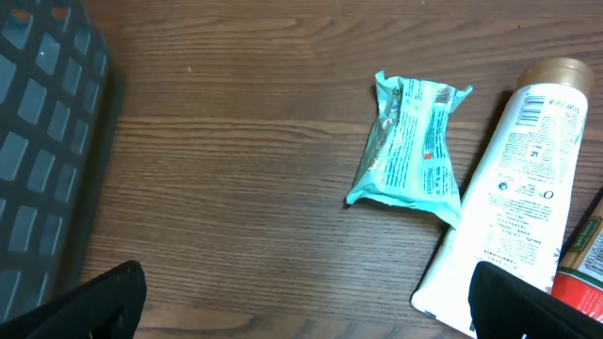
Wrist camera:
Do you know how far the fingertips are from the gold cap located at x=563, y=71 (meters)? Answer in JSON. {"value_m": 0.253}
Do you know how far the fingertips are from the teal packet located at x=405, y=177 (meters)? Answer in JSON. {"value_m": 0.149}
